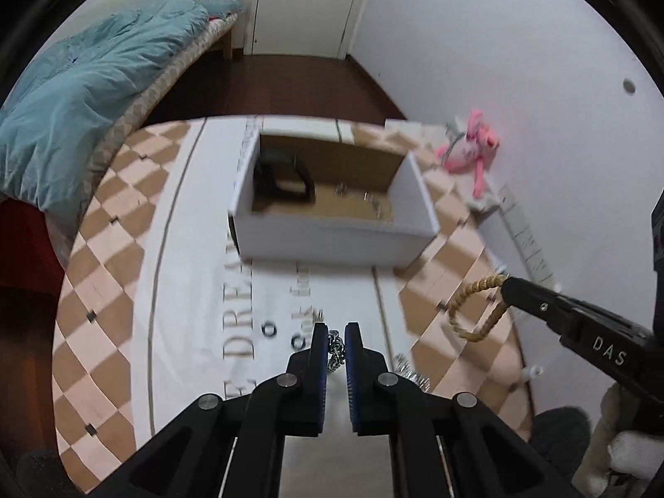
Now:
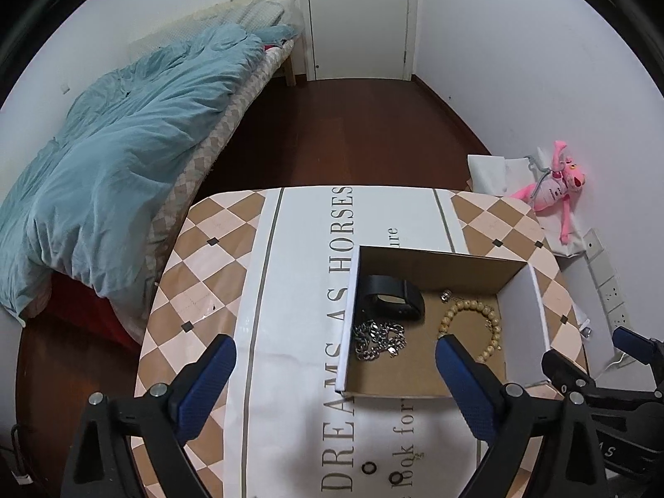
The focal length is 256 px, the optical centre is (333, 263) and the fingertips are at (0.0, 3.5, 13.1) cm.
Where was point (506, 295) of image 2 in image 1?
[393, 186]
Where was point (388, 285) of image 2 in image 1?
[280, 157]
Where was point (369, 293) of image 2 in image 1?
[263, 160]
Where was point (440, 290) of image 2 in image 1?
[334, 182]
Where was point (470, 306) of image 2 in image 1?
[362, 197]
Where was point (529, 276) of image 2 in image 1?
[409, 163]
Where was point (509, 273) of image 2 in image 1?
[393, 167]
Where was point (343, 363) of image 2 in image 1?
[237, 191]
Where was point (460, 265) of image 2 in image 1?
[348, 155]
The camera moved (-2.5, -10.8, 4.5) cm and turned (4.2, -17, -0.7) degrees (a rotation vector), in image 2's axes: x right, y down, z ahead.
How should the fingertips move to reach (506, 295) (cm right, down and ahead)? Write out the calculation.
In image 1: (393, 186)
Lens distortion: too large to triangulate
Depth by eye ≈ 23.0 cm
Right of the camera ≈ 18.8 cm
Down from the camera ≈ 3.5 cm
From the fingertips = (right, down, depth) - fingertips = (18.8, 3.5, 23.0) - (0.0, 3.5, 13.1) = (18.8, 0.0, 9.9) cm
Between the fingers? no
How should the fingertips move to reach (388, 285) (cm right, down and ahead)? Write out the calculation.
In image 1: (280, 157)
Lens distortion: too large to triangulate
Depth by eye ≈ 20.7 cm
Right of the camera = (x - centre x) · depth / focal length = (388 - 333) · 20.7 / 256 = 4.4 cm
Down from the camera = (y - centre y) · depth / focal length = (285 - 263) · 20.7 / 256 = 1.8 cm
From the fingertips = (right, down, depth) - fingertips = (4.4, 1.8, 20.7) - (0.0, 3.5, 13.1) = (4.4, -1.7, 7.6) cm
Between the fingers? no
